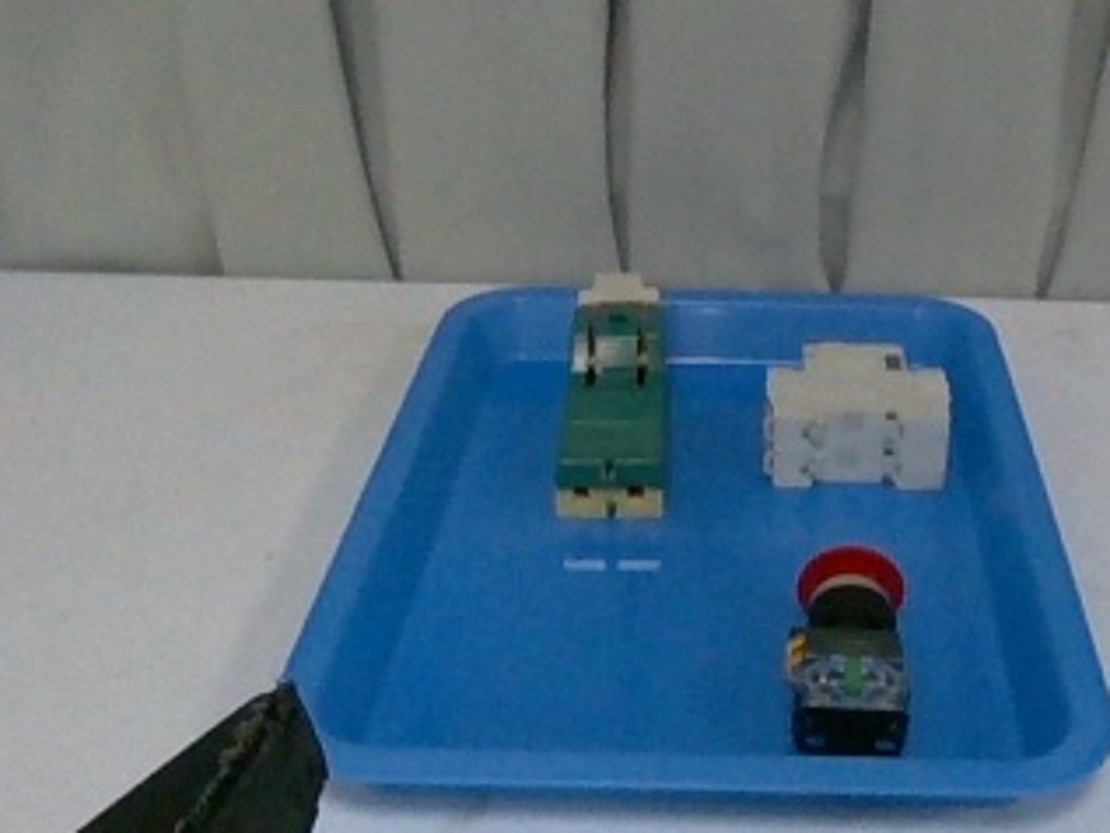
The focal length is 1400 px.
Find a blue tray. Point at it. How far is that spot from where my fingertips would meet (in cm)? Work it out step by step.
Where the fingertips would meet: at (857, 707), depth ~ 10.2 cm
Blue tray: at (491, 645), depth ~ 50.4 cm
Forward = object depth - fingertip depth = 50.4 - 10.2 = 40.2 cm
Right of the fingertips ~ -9.6 cm
Down from the fingertips ~ 6.3 cm
Straight-line distance = sqrt(forward**2 + right**2 + down**2) = sqrt(40.2**2 + (-9.6)**2 + 6.3**2) = 41.8 cm
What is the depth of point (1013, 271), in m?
0.743
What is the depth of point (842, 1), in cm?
65.1
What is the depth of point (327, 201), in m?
0.719
